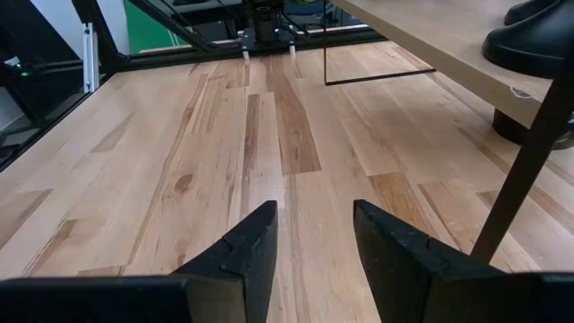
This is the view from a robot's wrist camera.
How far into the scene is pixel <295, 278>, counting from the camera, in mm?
The depth is 222mm.

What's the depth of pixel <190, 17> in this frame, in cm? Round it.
That's 104cm.

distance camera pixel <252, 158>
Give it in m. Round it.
It's about 0.35m away.

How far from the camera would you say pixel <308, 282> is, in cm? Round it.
Pixel <308, 282> sits about 22cm away.

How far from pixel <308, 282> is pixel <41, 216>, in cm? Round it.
roughly 29cm

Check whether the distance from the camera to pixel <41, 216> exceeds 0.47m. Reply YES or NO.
NO

